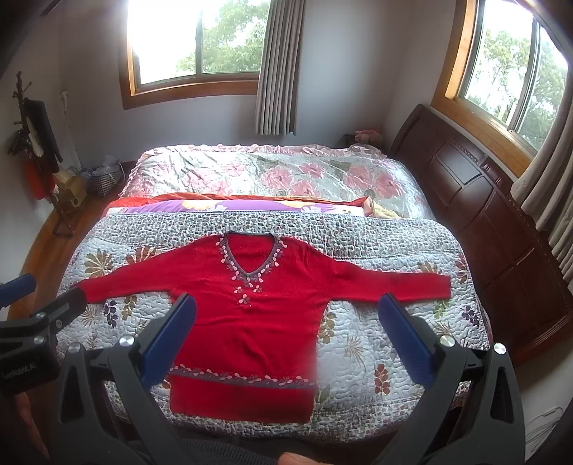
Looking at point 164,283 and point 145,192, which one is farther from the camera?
point 145,192

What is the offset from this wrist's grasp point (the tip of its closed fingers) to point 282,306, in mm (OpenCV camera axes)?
(-16, 162, 451)

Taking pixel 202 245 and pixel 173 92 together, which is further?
pixel 173 92

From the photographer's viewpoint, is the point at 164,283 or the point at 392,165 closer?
the point at 164,283

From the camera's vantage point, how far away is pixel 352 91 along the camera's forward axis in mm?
1643

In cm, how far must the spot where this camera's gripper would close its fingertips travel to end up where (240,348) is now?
46.4

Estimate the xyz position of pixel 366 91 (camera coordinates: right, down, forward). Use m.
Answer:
(0.733, -1.334, 1.640)

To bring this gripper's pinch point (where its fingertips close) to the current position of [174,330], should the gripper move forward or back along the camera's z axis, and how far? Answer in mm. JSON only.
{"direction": "back", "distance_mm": 36}

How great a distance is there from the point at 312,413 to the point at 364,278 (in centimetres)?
43.5

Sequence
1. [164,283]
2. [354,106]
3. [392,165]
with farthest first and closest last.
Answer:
[354,106]
[392,165]
[164,283]

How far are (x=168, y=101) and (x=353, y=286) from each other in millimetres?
2123

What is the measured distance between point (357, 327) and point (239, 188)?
96.5cm

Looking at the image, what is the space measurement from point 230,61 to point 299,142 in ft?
3.481

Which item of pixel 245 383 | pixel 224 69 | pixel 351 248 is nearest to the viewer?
pixel 245 383

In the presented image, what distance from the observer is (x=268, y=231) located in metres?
0.705

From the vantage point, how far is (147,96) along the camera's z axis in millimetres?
1442

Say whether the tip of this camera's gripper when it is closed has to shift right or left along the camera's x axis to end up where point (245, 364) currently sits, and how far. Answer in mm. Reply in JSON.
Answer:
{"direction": "left", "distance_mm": 108}

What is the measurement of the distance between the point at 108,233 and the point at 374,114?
2.294 metres

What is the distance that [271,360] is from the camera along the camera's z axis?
0.483m

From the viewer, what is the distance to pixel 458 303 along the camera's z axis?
0.544 m

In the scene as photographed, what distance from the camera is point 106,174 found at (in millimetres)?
1659

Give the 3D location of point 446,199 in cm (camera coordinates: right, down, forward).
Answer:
(94.2, -20.5, 104.6)

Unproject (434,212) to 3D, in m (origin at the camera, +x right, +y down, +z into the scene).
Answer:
(0.898, -0.135, 1.128)

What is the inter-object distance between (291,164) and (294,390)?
50.12 inches

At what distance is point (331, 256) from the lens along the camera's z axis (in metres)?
0.692

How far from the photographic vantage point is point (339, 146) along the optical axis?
6.827ft

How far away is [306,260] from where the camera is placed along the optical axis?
0.670 meters
